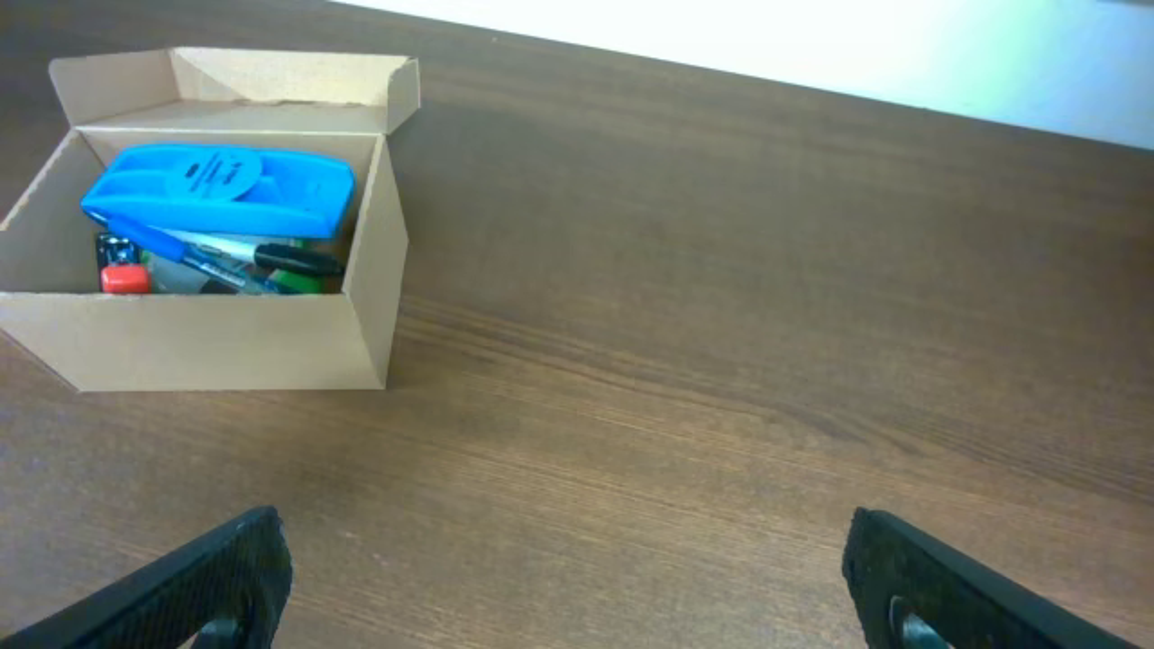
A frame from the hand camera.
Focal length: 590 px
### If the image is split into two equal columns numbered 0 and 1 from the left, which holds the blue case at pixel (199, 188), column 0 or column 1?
column 0

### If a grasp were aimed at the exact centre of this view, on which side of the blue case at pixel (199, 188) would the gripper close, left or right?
right

